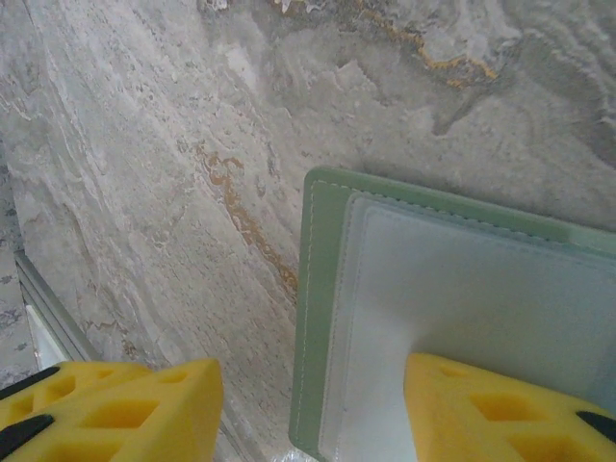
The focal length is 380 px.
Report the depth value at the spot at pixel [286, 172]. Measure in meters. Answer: 0.117m
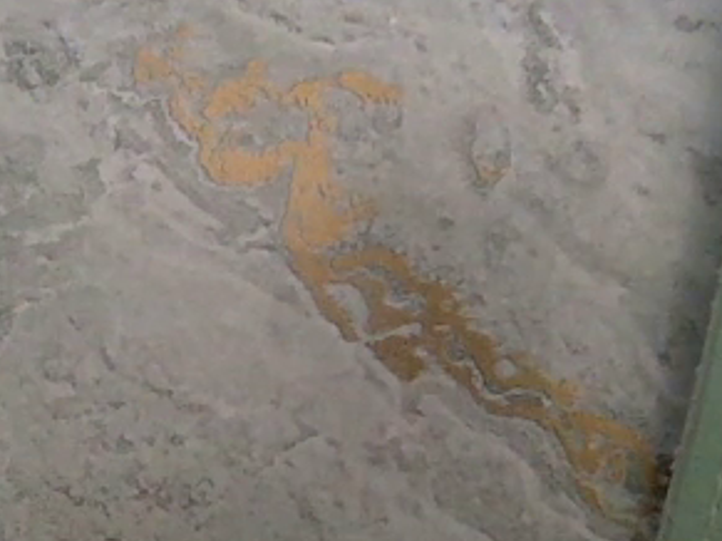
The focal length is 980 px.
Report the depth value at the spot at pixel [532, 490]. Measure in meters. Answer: 0.098m
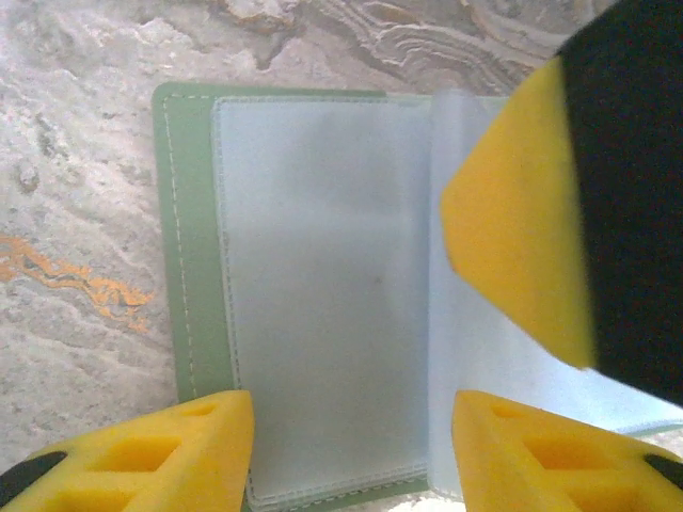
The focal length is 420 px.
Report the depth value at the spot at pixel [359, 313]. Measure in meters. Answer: 0.107m
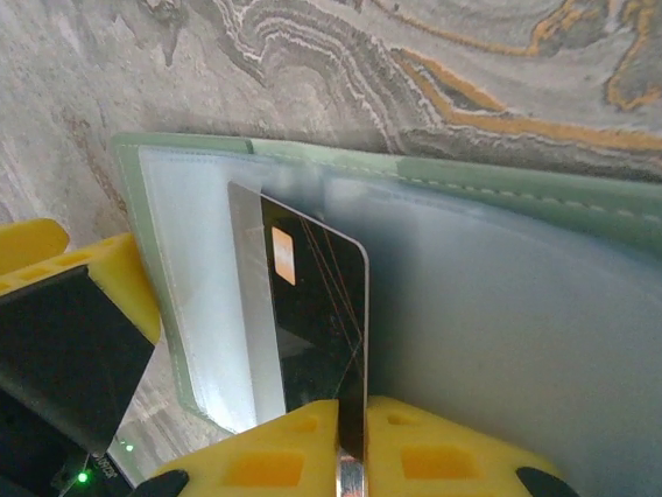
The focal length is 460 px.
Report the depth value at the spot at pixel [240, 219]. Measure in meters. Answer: 0.122m
